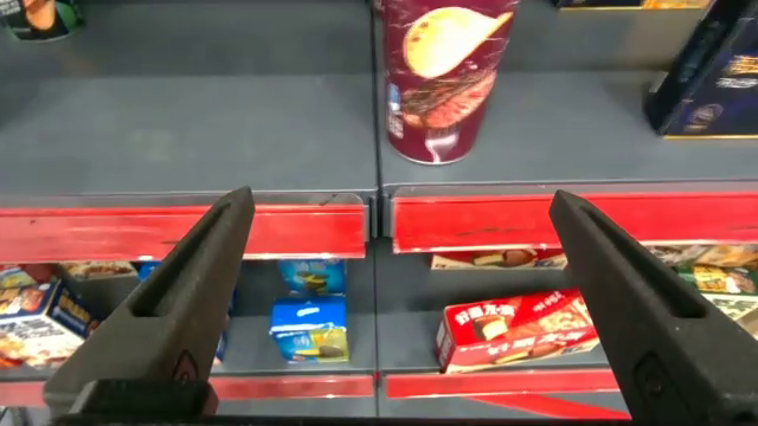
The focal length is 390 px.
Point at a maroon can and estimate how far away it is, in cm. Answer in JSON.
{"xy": [445, 34], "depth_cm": 19.5}
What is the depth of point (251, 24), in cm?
38.7
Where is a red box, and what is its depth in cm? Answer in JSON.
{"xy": [501, 331], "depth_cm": 47.5}
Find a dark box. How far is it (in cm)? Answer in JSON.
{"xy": [701, 104], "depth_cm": 25.0}
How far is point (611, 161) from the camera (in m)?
0.259
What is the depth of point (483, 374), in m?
0.543
